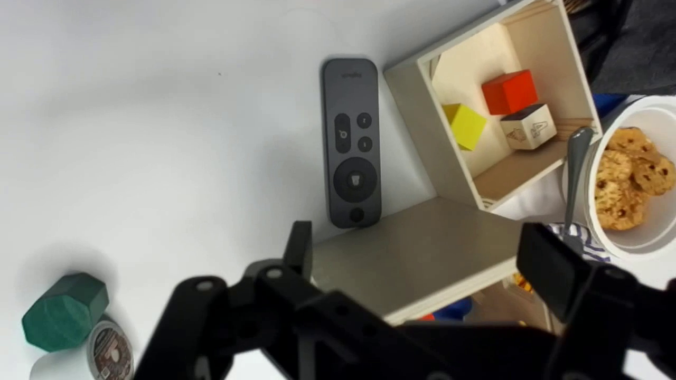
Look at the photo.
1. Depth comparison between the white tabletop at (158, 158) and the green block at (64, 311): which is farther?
The white tabletop
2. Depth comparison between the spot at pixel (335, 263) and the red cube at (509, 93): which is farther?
The red cube at (509, 93)
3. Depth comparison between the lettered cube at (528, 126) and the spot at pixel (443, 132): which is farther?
The lettered cube at (528, 126)
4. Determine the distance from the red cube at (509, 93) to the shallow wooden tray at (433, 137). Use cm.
8.4 cm
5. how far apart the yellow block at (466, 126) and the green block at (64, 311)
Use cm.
32.0 cm
